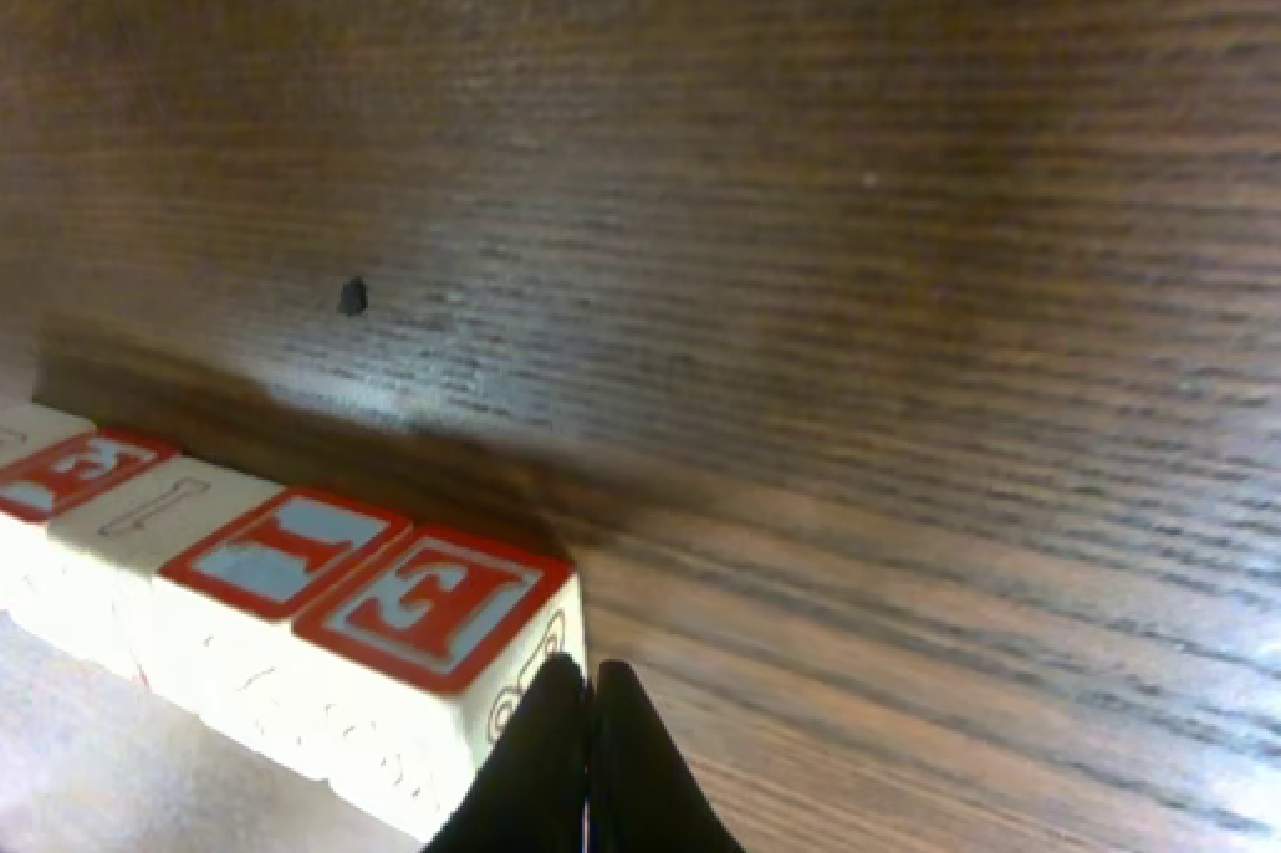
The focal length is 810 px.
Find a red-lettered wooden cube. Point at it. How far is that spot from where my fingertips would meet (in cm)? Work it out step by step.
Where the fingertips would meet: at (580, 699), depth ≈ 9.5 cm
Red-lettered wooden cube: at (232, 588), depth ≈ 11.8 cm
Ahead = object depth − fingertip depth = 11.8 − 9.5 = 2.3 cm
Right of the fingertips ≈ -5.1 cm
Down from the fingertips ≈ -0.8 cm
Total distance = √(ahead² + right² + down²) = √(2.3² + (-5.1)² + (-0.8)²) = 5.7 cm
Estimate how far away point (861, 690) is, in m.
0.101
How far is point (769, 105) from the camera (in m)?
0.079
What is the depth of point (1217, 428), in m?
0.071
